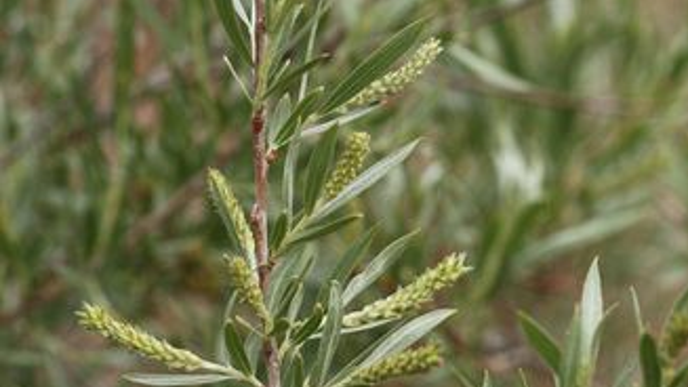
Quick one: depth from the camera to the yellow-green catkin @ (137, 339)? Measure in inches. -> 20.9
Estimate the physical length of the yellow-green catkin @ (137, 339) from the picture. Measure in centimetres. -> 3.3
